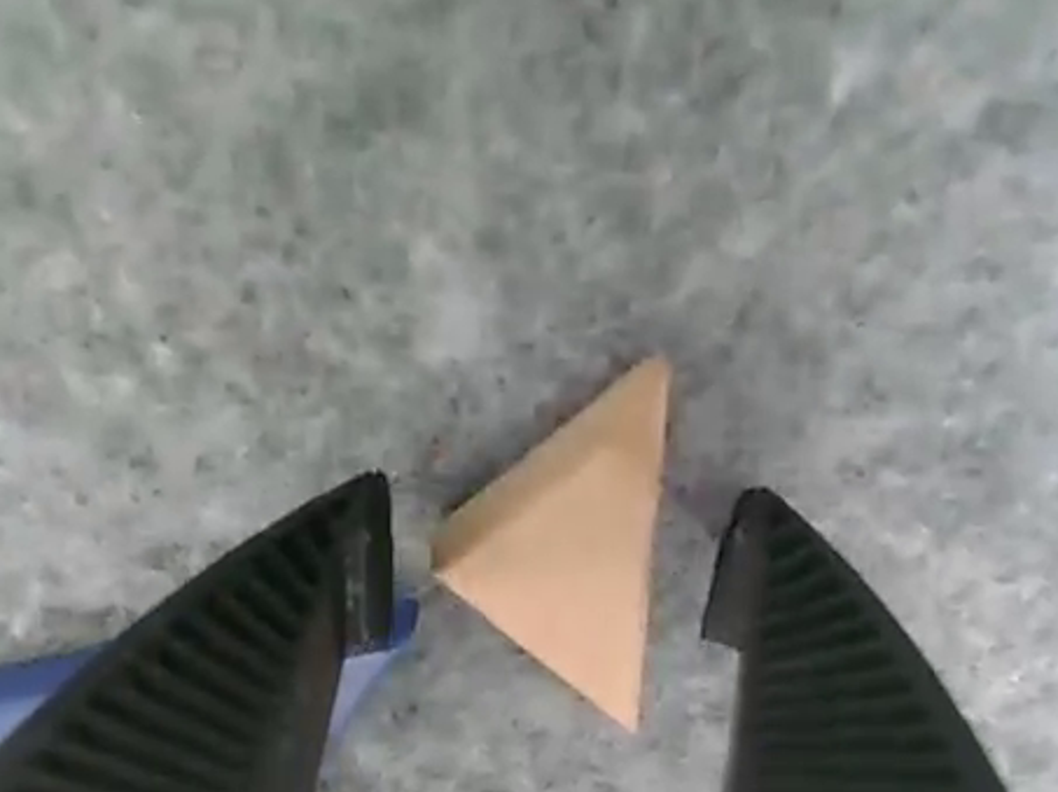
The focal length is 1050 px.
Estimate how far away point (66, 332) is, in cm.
11.9
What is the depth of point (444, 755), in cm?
14.1
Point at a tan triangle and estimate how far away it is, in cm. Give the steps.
Position in the image: (545, 550)
Edges: (447, 524), (649, 543)
Span in the image = √((649 - 447)² + (543 - 524)²) = 203 px
Physical span ≈ 2.3 cm
Distance from the camera = focal length · physical span / span in the image = 1050 · 2.3 / 203 = 11.9 cm
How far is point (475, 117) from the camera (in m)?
0.107
